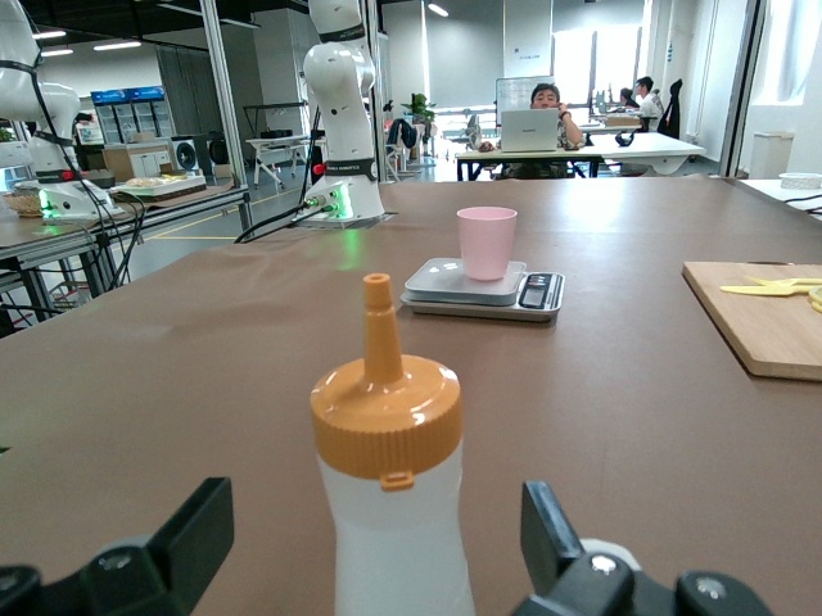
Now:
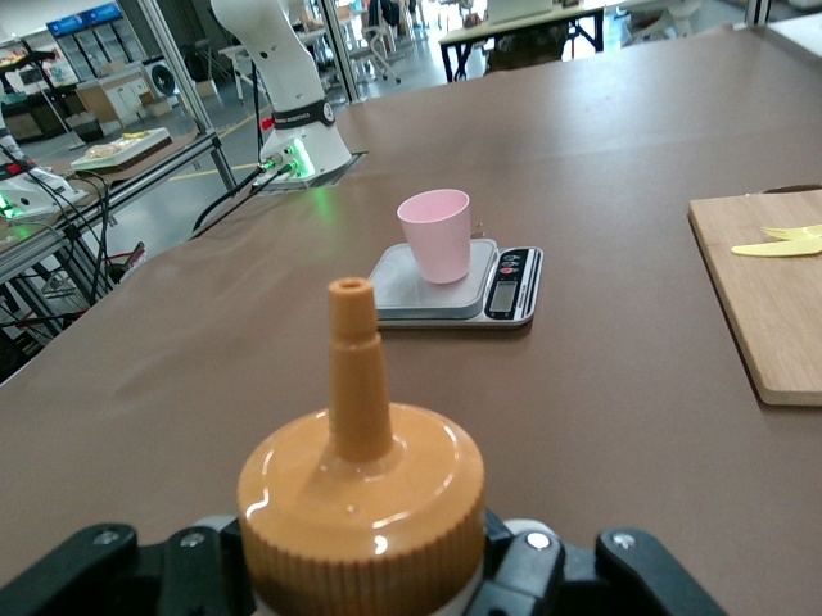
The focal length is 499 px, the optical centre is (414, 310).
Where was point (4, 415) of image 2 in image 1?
[55, 337]
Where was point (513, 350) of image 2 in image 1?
[539, 334]
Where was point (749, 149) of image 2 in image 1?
[728, 243]
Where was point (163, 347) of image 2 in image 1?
[214, 307]
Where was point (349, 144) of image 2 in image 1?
[383, 204]
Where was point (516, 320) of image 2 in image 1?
[546, 310]
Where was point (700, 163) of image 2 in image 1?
[689, 246]
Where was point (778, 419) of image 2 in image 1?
[764, 384]
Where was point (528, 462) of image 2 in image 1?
[560, 394]
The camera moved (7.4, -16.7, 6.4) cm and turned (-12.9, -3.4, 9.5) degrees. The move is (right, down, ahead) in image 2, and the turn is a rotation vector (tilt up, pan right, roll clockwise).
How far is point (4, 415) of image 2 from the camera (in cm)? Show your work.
In image 1: (55, 337)
Lens distortion: small
Without the rotation = (55, 337) rotated by (12.9, 3.4, -9.5) degrees = (98, 280)
Shift in y = 280 − 415 = -135 px
Pixels from centre = 280 − 310 = -30 px
Depth = (focal length × move down − pixels from centre × move ahead) / shift = (499 × (-16.7) − (-30) × 6.4) / (-135) = (-8333.3 − (-192)) / (-135) = -8141.3 / (-135) = 60.3 cm
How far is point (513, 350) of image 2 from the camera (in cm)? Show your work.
In image 1: (539, 334)
Lens distortion: small
Without the rotation = (539, 334) rotated by (12.9, 3.4, -9.5) degrees = (567, 196)
Shift in y = 196 − 350 = -154 px
Pixels from centre = 196 − 310 = -114 px
Depth = (focal length × move down − pixels from centre × move ahead) / shift = (499 × (-16.7) − (-114) × 6.4) / (-154) = (-8333.3 − (-729.6)) / (-154) = -7603.7 / (-154) = 49.4 cm
